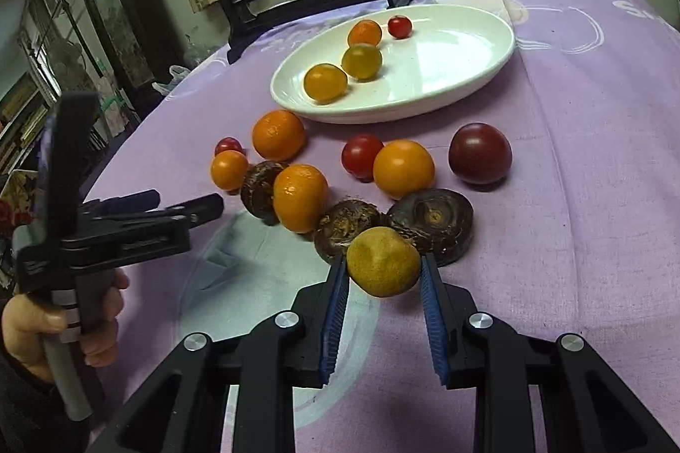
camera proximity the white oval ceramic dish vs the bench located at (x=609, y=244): the bench
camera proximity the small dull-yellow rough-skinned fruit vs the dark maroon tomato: the small dull-yellow rough-skinned fruit
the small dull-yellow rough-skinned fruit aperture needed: 3 centimeters
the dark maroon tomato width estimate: 4 centimeters
